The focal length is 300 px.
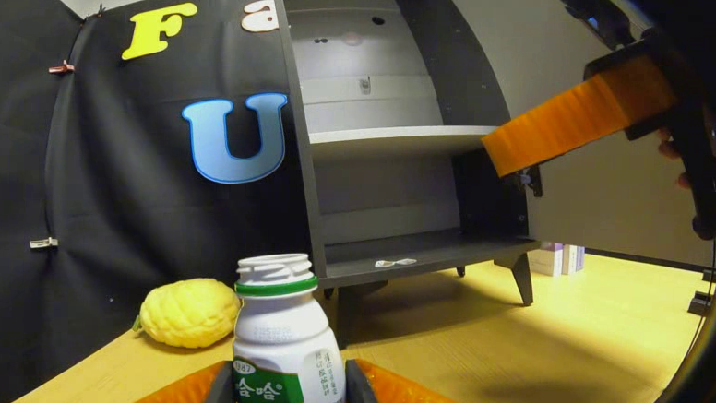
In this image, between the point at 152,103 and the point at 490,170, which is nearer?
the point at 490,170

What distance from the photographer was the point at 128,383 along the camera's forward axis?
0.26 m

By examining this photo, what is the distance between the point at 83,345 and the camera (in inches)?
21.50

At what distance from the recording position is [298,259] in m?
0.12

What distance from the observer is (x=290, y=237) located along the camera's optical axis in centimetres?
81.5

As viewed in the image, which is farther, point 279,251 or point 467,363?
point 279,251

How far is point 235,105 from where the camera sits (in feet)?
2.60

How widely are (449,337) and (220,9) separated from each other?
130.6 centimetres

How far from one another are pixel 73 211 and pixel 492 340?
1.14 meters

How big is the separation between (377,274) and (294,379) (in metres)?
0.31

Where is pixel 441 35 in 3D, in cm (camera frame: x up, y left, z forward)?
(45.3, -23.0, 59.8)

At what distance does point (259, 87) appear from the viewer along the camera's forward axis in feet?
2.69

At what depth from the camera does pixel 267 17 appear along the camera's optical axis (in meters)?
0.85

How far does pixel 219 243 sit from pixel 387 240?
1.553ft

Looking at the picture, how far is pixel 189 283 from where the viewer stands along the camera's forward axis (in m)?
0.46

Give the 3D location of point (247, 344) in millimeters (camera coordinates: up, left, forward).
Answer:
(-66, 42, 100)

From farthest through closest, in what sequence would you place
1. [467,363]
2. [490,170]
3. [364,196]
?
[364,196] → [490,170] → [467,363]

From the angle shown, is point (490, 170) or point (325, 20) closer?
point (490, 170)

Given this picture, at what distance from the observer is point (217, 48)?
792 millimetres

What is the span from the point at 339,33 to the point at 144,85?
2.105 feet

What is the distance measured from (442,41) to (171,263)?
3.294 feet

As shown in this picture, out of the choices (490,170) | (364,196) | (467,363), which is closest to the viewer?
(467,363)

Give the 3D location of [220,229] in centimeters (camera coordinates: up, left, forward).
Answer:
(-8.7, 38.4, 76.3)
